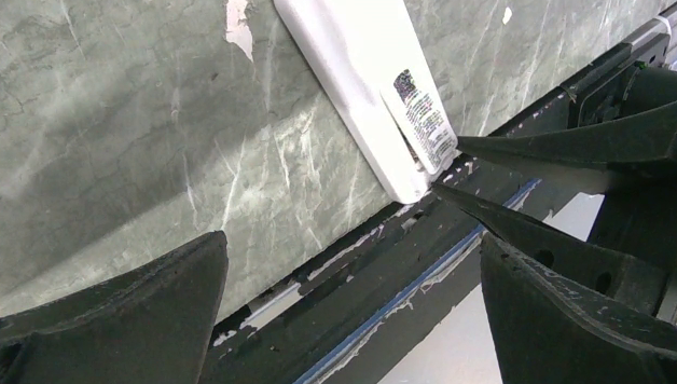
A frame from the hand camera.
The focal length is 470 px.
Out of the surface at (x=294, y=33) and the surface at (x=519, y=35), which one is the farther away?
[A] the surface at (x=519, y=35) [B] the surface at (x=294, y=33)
A
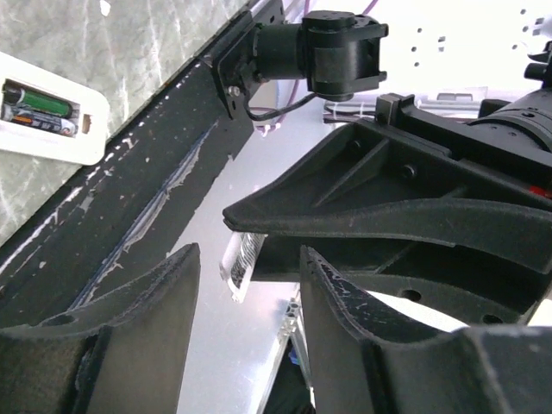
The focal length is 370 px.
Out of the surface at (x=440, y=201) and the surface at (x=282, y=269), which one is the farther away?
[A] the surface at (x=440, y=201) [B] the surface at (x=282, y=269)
B
